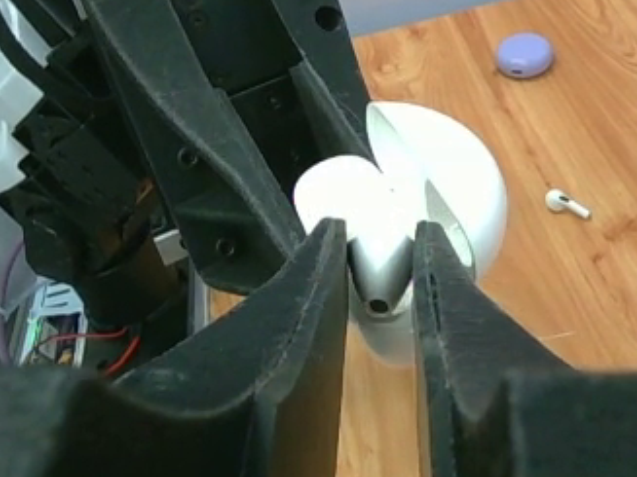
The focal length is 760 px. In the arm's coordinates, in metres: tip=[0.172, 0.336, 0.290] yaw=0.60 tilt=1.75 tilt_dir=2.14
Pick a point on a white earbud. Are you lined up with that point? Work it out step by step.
White earbud: at (376, 244)
Going straight down, the gripper lands: below the picture
Gap right in the picture ~ 0.000 m
Gap up in the picture ~ -0.005 m (measured parallel to the ground, though from here the point appears above the landing spot)
Picture right, in the arm's axes = (cos(yaw), sin(yaw)) = (cos(0.60), sin(0.60)) = (0.825, 0.565)
Picture up, in the arm's axes = (-sin(yaw), cos(yaw)) = (-0.565, 0.825)
Move = gap right * picture right + gap up * picture up = 0.000 * (0.825, 0.565) + (-0.005) * (-0.565, 0.825) = (0.003, -0.004) m
New position = tip + move = (0.172, 0.336) + (0.003, -0.004) = (0.175, 0.332) m
Length of the move = sqrt(0.003**2 + (-0.004)**2) = 0.005 m
Lined up (within 0.02 m)? 0.005 < 0.02, so yes
